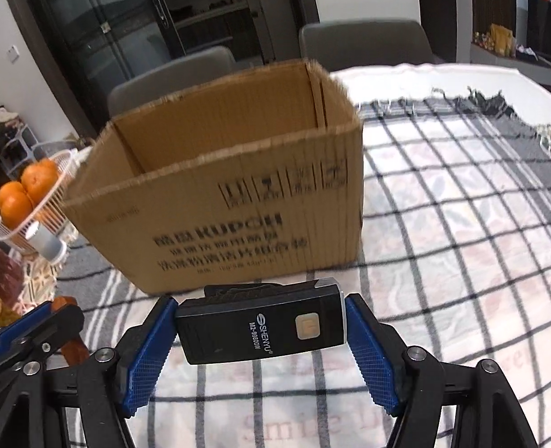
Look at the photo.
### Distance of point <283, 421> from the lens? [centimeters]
roughly 17.9 cm

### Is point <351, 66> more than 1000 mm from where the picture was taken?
no

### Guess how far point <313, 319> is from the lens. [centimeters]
roughly 10.3 cm

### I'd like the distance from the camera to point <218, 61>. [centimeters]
roughly 55.4 cm

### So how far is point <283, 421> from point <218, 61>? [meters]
roughly 0.668 m

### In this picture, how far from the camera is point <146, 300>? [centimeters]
roughly 27.7 cm

